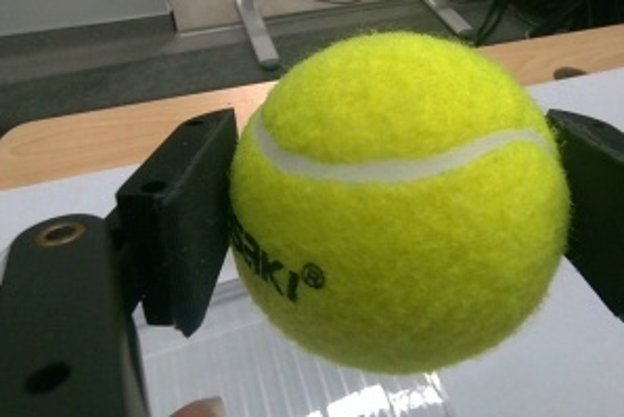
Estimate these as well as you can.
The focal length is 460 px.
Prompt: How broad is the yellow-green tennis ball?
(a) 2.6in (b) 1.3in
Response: (a) 2.6in

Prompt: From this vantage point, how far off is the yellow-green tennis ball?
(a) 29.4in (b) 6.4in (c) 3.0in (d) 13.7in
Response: (c) 3.0in

